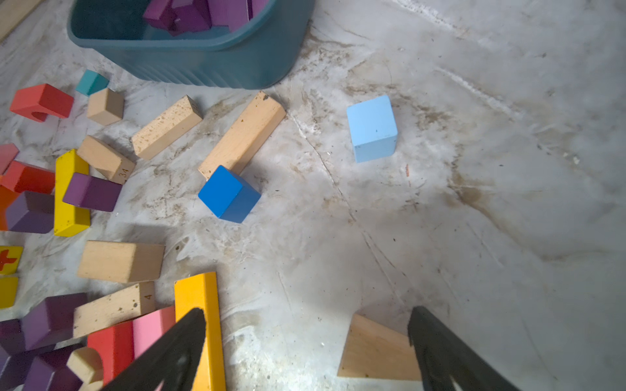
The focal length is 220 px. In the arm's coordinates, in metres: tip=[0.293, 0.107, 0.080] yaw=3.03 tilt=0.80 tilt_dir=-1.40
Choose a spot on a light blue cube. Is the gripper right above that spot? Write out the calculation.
Light blue cube: at (92, 83)
Going straight down, the gripper lands at: (335, 299)
Error right in the picture ≈ -0.299 m
Error up in the picture ≈ 0.224 m
Picture right, in the arm's axes = (cos(yaw), sin(yaw)) = (cos(3.03), sin(3.03)) = (-0.994, 0.111)
Picture up, in the arm's axes = (-sin(yaw), cos(yaw)) = (-0.111, -0.994)
Move = error right × picture right + error up × picture up = -0.299 × (-0.994, 0.111) + 0.224 × (-0.111, -0.994) = (0.272, -0.256) m
Target = tip + move = (0.293, 0.107) + (0.272, -0.256) = (0.565, -0.149) m
Length of the move = √(0.272² + (-0.256)²) = 0.374 m
Lined up (within 0.02 m)? 0.374 ≥ 0.02, so no
